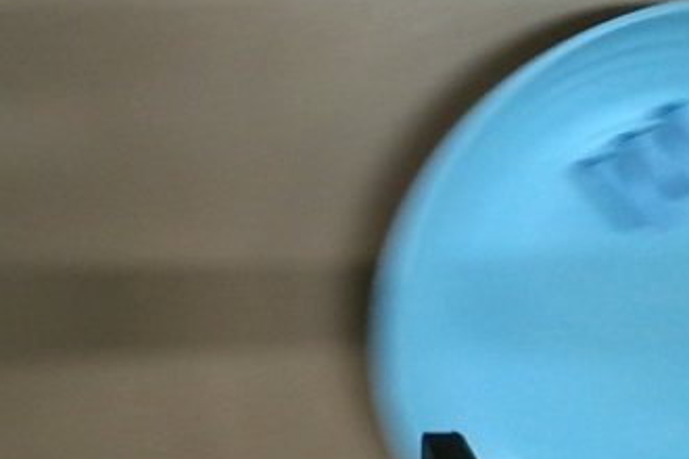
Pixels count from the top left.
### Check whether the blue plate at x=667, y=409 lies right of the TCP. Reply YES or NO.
YES

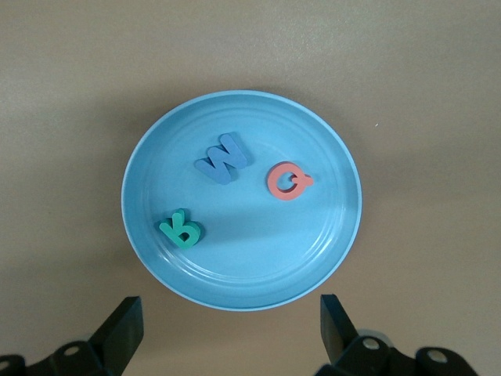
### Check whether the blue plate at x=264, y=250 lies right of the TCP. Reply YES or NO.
YES

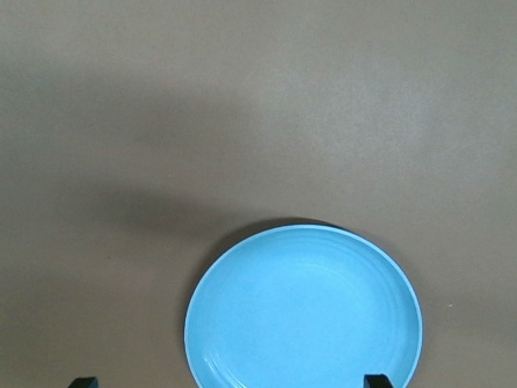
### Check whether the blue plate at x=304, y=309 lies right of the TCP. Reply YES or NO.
YES

